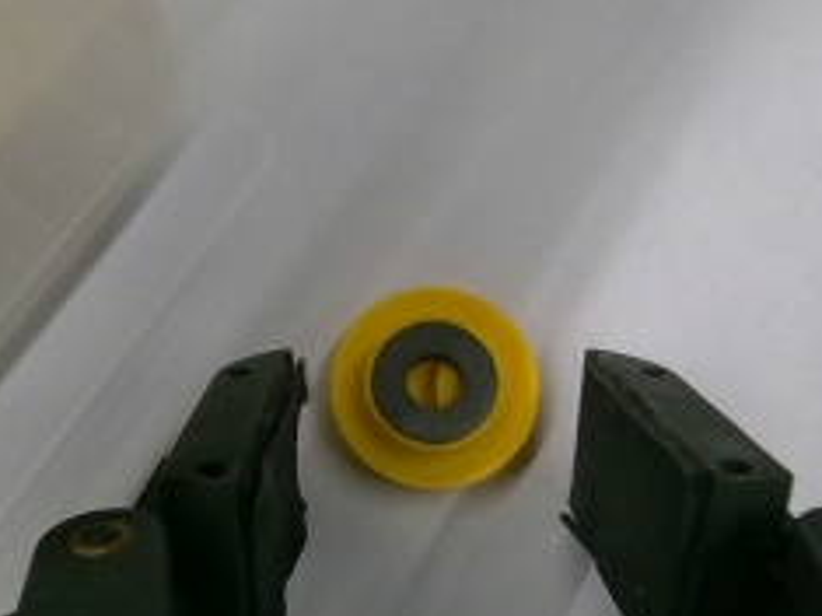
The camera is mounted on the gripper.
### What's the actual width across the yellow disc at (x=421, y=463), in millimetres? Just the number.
29

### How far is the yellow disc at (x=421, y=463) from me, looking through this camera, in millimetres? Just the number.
108

